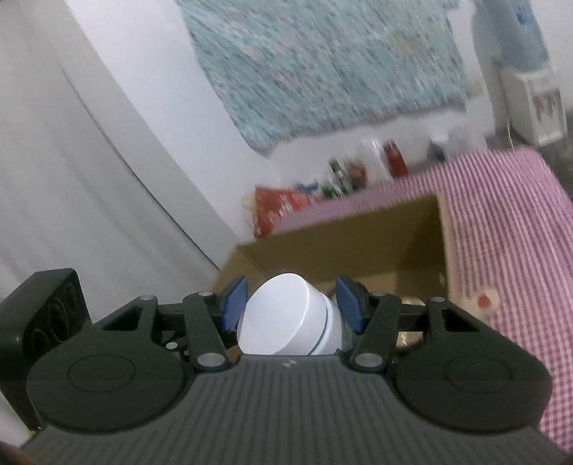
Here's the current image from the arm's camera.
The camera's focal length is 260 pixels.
<question>depth from camera for the pink checked tablecloth at pixel (501, 233)
In cm, please. Just the number.</question>
<answer>27.5</answer>
<question>What is the depth value of point (96, 250) (cm)? Just the number.</question>
<answer>100.3</answer>
<question>Pick the farther one: point (388, 233) or point (200, 304).</question>
<answer>point (388, 233)</answer>
<question>I want to know how far point (451, 102) is from the camera. In cm, please. Just the number.</question>
<answer>109.5</answer>
<question>Based on this photo, what's the distance between the pink checked tablecloth at pixel (501, 233) and point (200, 304) (cm)? Just the number.</question>
<answer>37.2</answer>
